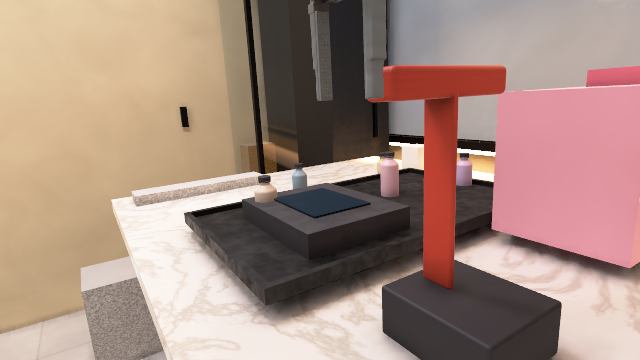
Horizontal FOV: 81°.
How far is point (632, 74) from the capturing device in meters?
0.835

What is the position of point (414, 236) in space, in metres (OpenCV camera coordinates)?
(0.201, 0.120, 0.793)

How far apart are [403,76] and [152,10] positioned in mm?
2307

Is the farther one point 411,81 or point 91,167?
point 91,167

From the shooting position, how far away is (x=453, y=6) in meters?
1.788

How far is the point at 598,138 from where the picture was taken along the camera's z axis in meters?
0.678

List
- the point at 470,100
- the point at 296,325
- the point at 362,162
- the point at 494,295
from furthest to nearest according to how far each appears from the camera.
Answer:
the point at 362,162
the point at 470,100
the point at 296,325
the point at 494,295

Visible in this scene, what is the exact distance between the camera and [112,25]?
2138 millimetres

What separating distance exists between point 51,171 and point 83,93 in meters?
0.473

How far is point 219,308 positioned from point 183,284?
0.140 meters

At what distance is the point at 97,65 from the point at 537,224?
91.09 inches

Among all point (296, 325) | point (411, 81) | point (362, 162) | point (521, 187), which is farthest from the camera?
point (362, 162)

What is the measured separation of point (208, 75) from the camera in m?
2.469

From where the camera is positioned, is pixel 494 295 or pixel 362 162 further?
pixel 362 162

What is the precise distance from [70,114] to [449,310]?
7.593 ft

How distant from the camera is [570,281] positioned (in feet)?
2.277

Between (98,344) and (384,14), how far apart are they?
76.16 inches

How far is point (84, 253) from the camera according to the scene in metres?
2.237

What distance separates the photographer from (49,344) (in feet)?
6.425

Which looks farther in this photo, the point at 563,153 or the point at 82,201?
the point at 82,201

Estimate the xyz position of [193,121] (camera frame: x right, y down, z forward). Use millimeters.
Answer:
(-836, -387, 2462)

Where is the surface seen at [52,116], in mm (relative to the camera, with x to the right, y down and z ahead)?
(-1474, -350, 2052)

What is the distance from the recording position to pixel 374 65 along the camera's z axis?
36.2 centimetres
